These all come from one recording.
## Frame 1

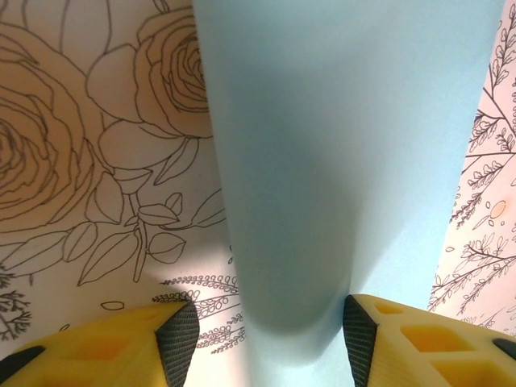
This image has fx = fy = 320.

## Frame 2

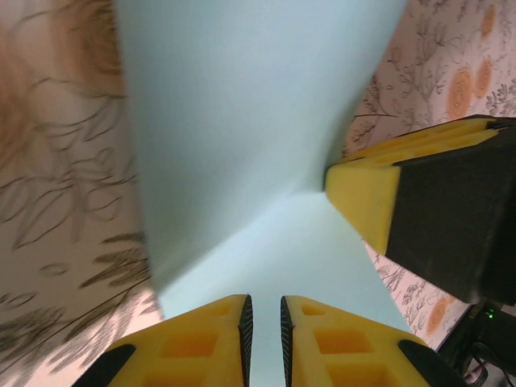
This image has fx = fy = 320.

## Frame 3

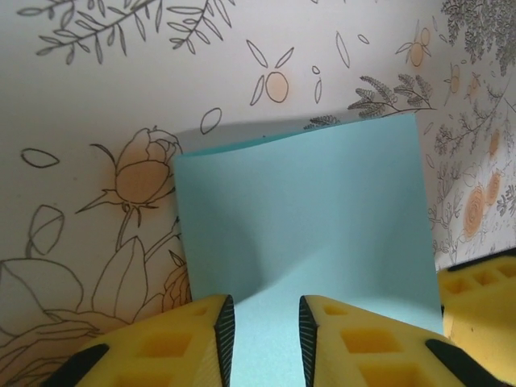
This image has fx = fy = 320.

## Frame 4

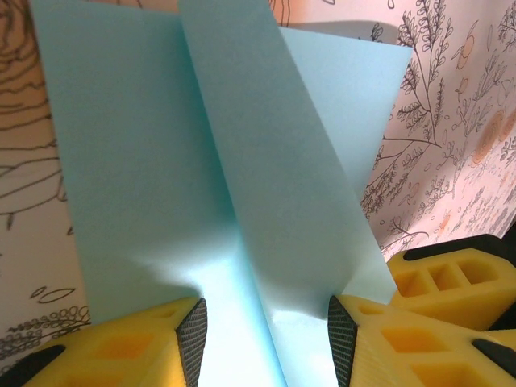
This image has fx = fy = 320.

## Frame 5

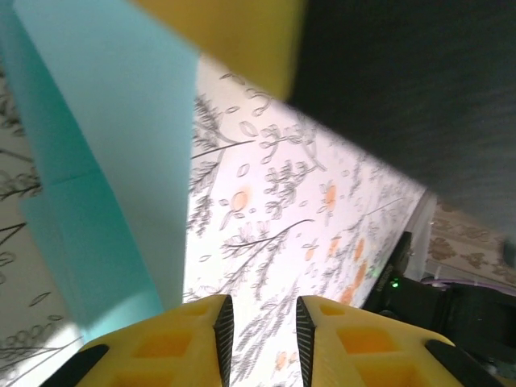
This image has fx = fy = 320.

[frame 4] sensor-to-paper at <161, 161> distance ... 66 mm
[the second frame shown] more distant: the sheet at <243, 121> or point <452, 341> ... point <452, 341>
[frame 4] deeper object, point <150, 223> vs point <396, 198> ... point <396, 198>
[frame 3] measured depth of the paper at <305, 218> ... 108 mm
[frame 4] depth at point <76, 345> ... 63 mm
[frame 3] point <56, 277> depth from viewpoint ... 66 mm
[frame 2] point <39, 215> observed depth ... 77 mm
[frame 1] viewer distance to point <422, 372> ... 53 mm
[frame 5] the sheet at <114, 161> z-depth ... 89 mm
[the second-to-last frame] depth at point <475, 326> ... 112 mm
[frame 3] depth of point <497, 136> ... 237 mm
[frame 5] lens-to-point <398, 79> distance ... 27 mm
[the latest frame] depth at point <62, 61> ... 73 mm
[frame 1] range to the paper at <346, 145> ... 84 mm
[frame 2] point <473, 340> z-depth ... 361 mm
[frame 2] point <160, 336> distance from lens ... 66 mm
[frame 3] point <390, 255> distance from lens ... 141 mm
